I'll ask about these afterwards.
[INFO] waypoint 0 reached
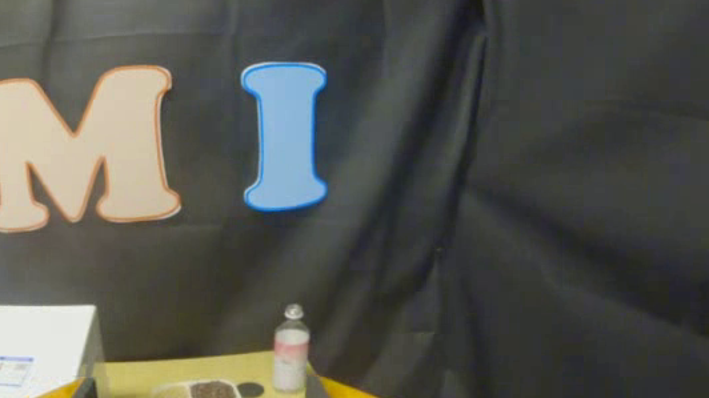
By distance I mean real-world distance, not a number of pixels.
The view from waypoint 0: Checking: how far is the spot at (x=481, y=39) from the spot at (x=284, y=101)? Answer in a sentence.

They're about 46.5 centimeters apart.

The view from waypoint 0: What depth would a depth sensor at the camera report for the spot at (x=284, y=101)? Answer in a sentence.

The depth is 73.8 centimeters.

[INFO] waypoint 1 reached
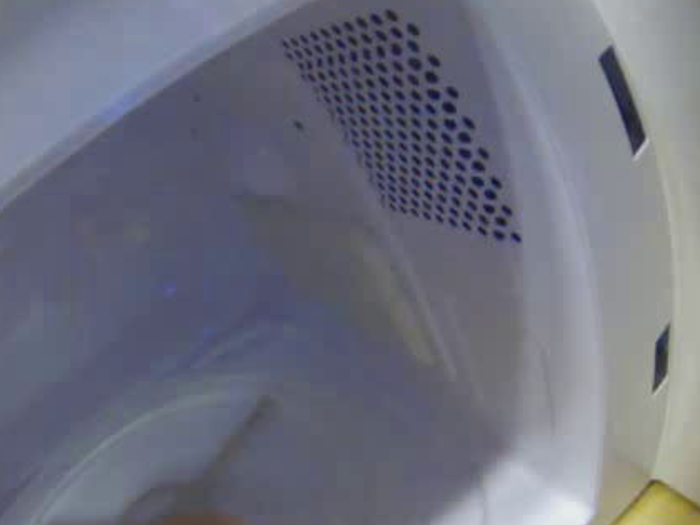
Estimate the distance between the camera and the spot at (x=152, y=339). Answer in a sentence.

That's 27.1 centimeters.

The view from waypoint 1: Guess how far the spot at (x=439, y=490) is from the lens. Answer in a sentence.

It's roughly 17.6 centimeters from the lens.

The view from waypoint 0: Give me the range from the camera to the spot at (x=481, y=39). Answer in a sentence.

It's about 83.5 centimeters away.

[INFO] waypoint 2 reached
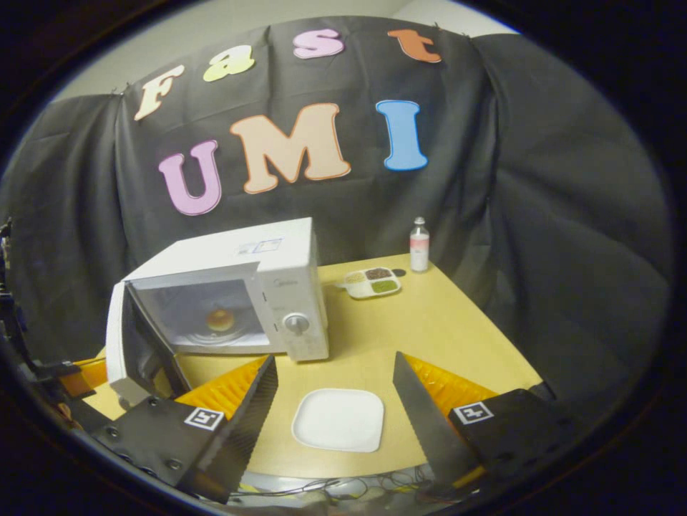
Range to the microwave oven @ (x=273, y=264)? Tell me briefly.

Depth: 32.0 centimeters.

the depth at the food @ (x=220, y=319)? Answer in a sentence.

The camera is 48.1 centimeters from the food @ (x=220, y=319).

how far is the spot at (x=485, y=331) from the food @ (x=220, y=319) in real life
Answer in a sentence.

That's roughly 62.1 centimeters.

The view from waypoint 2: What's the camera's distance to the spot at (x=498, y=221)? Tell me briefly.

72.2 centimeters or so.

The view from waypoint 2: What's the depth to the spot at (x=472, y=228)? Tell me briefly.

79.7 centimeters from the camera.

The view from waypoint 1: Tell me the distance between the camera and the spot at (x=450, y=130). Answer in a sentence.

The depth is 11.2 centimeters.

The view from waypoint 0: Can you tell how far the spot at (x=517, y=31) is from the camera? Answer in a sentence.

Its depth is about 74.4 centimeters.

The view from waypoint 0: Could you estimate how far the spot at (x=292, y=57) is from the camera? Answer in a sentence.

The depth is 73.8 centimeters.

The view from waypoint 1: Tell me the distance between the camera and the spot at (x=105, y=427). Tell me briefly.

25.0 centimeters.

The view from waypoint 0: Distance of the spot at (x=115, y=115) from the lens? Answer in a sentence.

It's about 61.9 centimeters away.

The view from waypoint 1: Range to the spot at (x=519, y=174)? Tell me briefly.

Roughly 10.6 centimeters from the viewpoint.

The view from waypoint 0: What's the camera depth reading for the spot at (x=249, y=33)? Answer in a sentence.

The depth is 70.0 centimeters.

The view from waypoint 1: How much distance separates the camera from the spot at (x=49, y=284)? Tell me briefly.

22.9 centimeters from the camera.

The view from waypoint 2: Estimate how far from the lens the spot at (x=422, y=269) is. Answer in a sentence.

It's 68.5 centimeters away.

